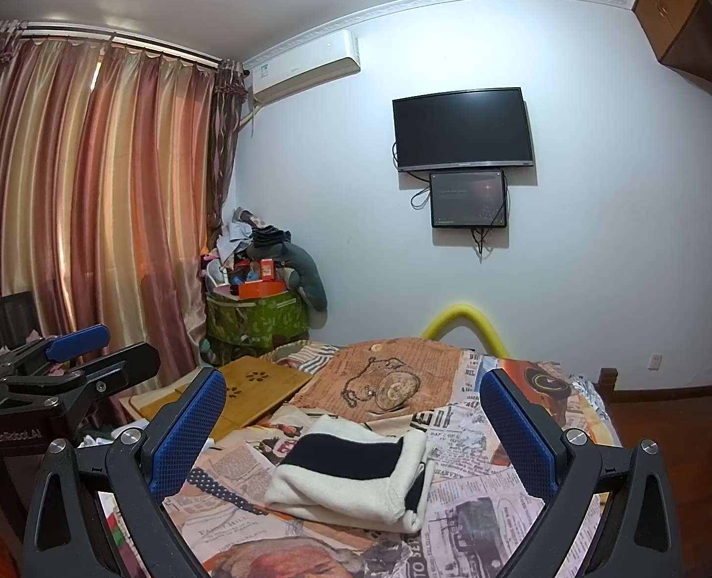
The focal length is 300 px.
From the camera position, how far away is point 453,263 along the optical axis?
154.7 cm

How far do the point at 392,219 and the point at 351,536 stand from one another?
1.54 metres

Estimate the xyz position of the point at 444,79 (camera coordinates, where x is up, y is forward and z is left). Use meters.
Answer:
(1.160, 1.350, -0.492)

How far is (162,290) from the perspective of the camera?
5.107 ft

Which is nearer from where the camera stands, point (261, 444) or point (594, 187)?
point (261, 444)

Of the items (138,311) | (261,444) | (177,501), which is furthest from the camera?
(138,311)

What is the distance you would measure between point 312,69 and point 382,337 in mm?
1743

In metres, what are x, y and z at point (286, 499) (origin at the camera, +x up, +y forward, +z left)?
(-0.294, 0.343, 0.096)

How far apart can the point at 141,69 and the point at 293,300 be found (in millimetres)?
1903

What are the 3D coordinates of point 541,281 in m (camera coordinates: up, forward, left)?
(0.039, 1.341, -0.940)

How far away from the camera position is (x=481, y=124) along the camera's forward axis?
1.27m

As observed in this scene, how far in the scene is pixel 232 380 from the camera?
924 millimetres

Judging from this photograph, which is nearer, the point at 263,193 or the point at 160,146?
the point at 160,146

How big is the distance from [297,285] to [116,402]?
1.29m

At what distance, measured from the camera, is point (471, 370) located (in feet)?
2.64

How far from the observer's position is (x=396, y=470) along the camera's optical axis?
1.141 feet

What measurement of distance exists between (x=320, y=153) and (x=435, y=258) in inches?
37.90

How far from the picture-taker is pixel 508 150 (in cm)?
124.2

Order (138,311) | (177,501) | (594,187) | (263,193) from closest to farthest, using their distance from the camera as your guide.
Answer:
1. (177,501)
2. (594,187)
3. (138,311)
4. (263,193)

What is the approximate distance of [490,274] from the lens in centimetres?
146.4

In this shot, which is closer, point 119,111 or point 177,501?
point 177,501

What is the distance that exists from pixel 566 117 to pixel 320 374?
1.67 meters

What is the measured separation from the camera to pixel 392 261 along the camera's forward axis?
5.574 feet
